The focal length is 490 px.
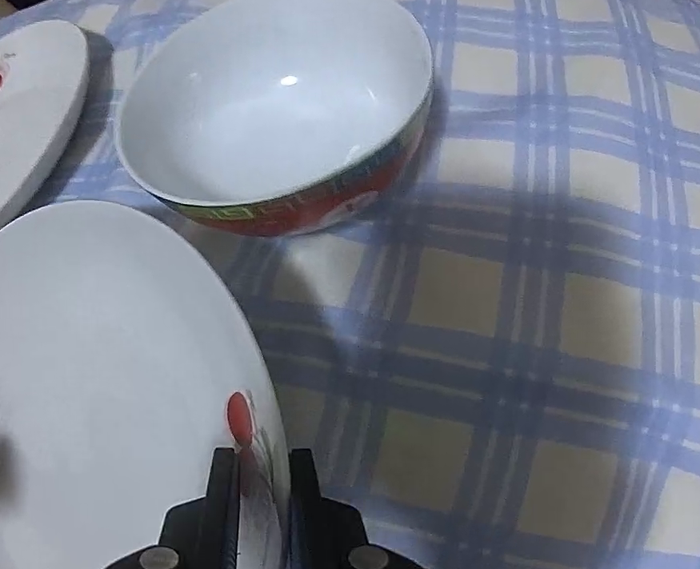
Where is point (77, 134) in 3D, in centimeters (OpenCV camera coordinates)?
(-14.4, -8.6, 23.1)

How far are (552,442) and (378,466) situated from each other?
0.057 m

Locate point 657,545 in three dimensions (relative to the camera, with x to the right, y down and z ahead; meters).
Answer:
(0.106, 0.079, 0.123)

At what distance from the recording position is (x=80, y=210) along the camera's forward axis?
0.141m

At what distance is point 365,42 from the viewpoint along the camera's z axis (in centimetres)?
18.0

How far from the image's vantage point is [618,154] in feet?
0.550

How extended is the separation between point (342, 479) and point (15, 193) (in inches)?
7.74

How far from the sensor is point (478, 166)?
0.585 feet

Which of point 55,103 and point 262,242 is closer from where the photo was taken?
point 262,242

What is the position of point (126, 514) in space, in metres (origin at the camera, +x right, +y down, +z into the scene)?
(-0.075, 0.079, 0.143)

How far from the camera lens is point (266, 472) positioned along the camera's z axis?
0.109 m

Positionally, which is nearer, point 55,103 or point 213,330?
point 213,330

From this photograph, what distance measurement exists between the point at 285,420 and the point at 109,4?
0.294 meters

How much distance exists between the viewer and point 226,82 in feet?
0.657

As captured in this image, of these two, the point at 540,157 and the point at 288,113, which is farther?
the point at 288,113

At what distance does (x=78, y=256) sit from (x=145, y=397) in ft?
0.175

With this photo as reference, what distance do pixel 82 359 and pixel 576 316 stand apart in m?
0.172

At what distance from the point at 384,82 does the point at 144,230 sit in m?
0.115

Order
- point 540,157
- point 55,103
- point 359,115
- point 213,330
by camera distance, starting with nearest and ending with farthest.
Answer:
point 213,330, point 540,157, point 359,115, point 55,103

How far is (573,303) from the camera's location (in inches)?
5.98

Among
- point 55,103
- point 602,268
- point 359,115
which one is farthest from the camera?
point 55,103

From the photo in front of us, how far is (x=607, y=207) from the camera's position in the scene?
161 mm

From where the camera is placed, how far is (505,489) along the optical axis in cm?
14.0
